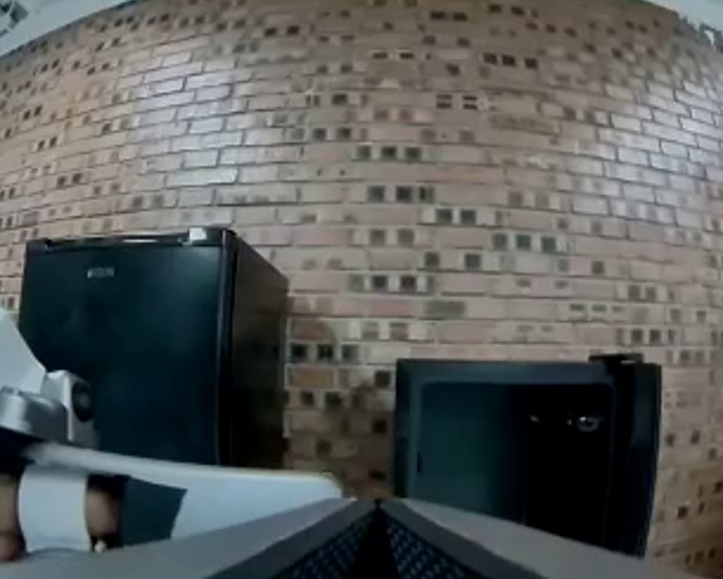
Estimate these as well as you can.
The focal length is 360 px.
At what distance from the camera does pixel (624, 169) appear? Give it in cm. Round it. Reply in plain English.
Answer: From the lens, pixel (624, 169) is about 88 cm away.
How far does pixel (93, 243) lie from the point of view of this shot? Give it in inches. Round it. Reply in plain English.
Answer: The range from the camera to pixel (93, 243) is 19 in.
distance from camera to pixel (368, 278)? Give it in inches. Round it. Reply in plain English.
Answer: The distance from the camera to pixel (368, 278) is 35 in.
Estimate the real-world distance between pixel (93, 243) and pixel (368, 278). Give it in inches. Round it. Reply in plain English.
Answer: The Euclidean distance from pixel (93, 243) to pixel (368, 278) measures 23 in.
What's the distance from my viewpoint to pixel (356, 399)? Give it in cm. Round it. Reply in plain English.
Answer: Pixel (356, 399) is at a depth of 84 cm.
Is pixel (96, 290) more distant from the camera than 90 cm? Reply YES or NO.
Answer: NO
